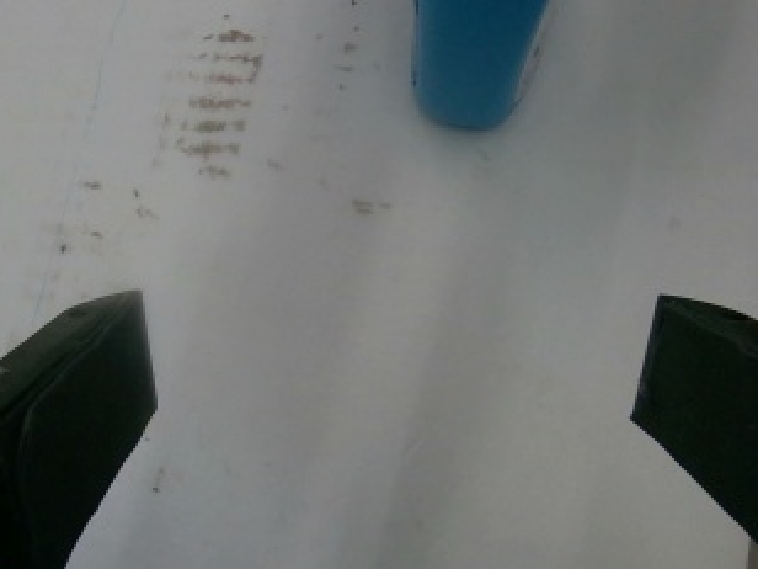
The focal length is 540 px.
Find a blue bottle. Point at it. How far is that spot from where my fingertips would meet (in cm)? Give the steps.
Where the fingertips would meet: at (385, 331), depth ≈ 11.4 cm
Blue bottle: at (478, 35), depth ≈ 16.8 cm
Ahead = object depth - fingertip depth = 16.8 - 11.4 = 5.4 cm
Right of the fingertips ≈ 3.4 cm
Down from the fingertips ≈ -9.0 cm
Straight-line distance = sqrt(ahead^2 + right^2 + down^2) = sqrt(5.4^2 + 3.4^2 + (-9.0)^2) = 11.0 cm
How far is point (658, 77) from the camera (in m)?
0.219
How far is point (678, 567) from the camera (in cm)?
19.1
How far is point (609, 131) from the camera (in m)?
0.219
